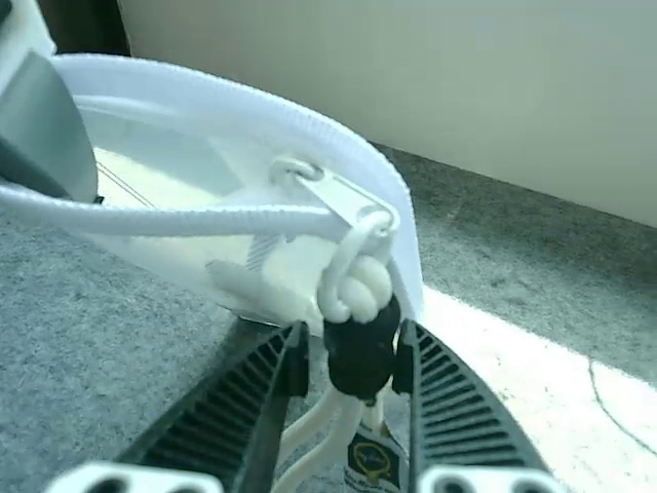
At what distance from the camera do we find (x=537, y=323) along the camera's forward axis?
1.001 ft

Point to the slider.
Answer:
[334,194]

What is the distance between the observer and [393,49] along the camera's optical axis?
0.429 meters

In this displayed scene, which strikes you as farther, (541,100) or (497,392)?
(541,100)

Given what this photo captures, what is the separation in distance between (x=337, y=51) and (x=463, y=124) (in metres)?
0.147

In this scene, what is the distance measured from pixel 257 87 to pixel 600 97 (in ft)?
1.207

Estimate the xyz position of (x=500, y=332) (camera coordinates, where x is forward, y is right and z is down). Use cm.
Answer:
(29.8, 10.3, 5.5)

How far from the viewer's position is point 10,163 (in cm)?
12.1

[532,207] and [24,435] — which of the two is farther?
[532,207]

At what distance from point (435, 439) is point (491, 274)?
0.273 metres

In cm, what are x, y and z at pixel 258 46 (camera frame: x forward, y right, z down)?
(52.0, -9.2, -22.4)

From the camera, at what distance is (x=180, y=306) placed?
0.312 m

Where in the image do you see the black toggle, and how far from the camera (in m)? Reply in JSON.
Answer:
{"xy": [360, 358], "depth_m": 0.114}

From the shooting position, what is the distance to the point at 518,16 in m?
0.355

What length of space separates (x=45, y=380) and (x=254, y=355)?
0.221m

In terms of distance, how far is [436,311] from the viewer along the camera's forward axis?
312 millimetres

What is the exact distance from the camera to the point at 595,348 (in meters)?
0.289

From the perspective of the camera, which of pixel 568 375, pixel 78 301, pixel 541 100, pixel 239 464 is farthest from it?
pixel 541 100

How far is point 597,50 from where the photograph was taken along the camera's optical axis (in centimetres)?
33.8
